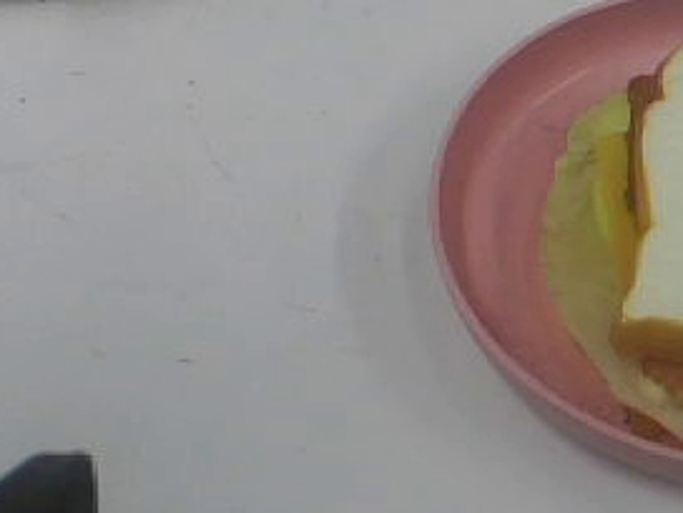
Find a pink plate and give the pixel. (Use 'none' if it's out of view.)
(x=493, y=197)
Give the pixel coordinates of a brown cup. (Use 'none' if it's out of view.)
none
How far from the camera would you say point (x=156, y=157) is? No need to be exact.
48 centimetres
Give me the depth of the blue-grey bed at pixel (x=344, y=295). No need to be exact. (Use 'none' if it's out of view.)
none
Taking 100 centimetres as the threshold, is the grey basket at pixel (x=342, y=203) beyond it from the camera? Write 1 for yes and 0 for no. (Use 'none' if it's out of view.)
none
